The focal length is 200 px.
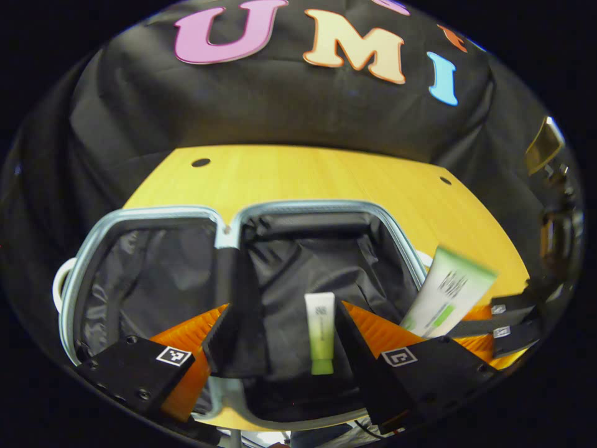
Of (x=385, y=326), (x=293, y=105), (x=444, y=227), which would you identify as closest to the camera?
(x=385, y=326)

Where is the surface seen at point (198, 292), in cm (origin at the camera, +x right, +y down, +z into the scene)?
(-11.8, 9.2, 20.3)

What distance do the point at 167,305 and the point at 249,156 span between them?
46.2 centimetres

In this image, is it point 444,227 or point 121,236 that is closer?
point 121,236

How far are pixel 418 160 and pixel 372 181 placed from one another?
1.148 feet

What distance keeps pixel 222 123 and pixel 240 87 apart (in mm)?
138

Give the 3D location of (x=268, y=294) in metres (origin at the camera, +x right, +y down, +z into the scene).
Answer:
(-0.035, 0.096, 0.223)

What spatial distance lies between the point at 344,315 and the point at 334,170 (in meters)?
0.438

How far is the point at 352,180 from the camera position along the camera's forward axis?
18.17 inches

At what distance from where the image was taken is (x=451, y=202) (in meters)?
0.461

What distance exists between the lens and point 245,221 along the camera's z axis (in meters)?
0.254

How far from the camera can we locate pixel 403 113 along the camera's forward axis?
47.5cm

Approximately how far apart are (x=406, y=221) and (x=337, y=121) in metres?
0.375

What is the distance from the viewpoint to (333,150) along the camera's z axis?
0.584m

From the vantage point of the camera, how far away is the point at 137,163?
19.41 inches

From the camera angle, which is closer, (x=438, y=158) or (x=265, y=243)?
(x=265, y=243)

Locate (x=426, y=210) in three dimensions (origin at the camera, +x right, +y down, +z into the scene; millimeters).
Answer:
(310, -40, 410)

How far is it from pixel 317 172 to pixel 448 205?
38.6 cm

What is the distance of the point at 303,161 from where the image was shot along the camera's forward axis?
0.509 meters

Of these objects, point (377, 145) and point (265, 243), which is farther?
point (377, 145)

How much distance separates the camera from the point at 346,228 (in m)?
0.288

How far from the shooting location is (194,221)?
0.837ft

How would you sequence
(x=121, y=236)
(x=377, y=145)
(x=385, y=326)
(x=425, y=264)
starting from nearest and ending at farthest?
(x=385, y=326) → (x=121, y=236) → (x=425, y=264) → (x=377, y=145)
